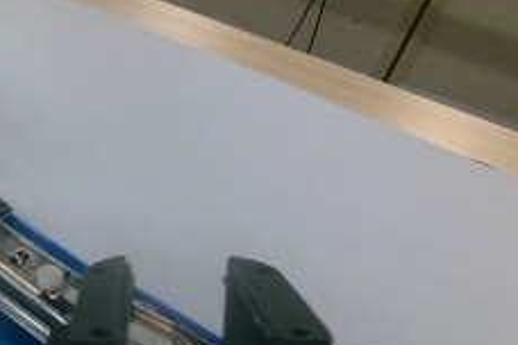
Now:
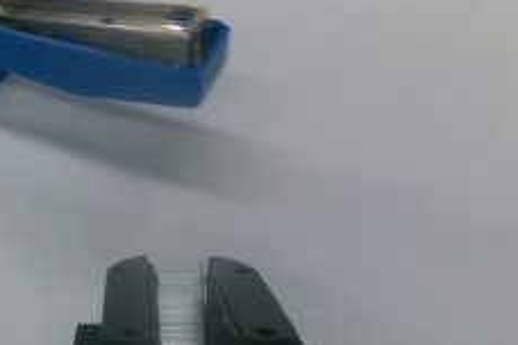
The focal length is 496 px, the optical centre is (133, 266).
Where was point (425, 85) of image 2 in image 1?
out of view
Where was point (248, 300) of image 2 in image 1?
on the gripper
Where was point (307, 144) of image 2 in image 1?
out of view
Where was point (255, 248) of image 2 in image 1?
out of view
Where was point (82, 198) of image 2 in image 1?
out of view
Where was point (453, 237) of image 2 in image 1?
out of view
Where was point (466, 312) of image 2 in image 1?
out of view
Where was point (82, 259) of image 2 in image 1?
out of view
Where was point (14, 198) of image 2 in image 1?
out of view
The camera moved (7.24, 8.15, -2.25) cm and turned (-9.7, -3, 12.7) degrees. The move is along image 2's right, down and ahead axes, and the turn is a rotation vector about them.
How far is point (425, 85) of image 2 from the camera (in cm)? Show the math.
Same point in image 1: out of view, so can't triangulate
Depth ≈ 16.6 cm
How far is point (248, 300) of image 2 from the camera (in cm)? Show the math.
Same point in image 1: it moves with the camera, so can't triangulate
Depth ≈ 8.3 cm
